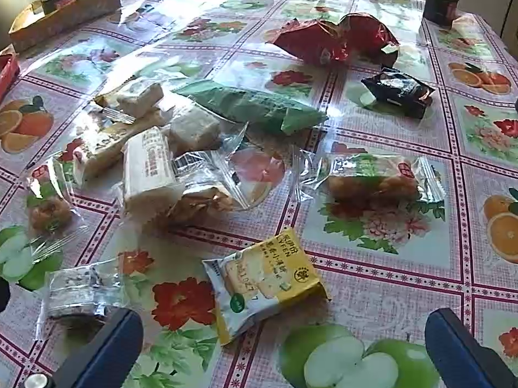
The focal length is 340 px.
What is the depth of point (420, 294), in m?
0.185
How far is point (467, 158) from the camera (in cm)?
25.7
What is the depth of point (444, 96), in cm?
31.6
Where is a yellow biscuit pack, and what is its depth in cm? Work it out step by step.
Pixel: (260, 279)
Edge pixels: (216, 301), (307, 257)
Size in pixels = sqrt((307 - 216)^2 + (301 - 257)^2) = 101 px
Physical size: about 5.5 cm
Distance from the camera = focal length * physical size / size in pixels = 340 * 5.5 / 101 = 18.5 cm
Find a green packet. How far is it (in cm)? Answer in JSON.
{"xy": [275, 112], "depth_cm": 24.8}
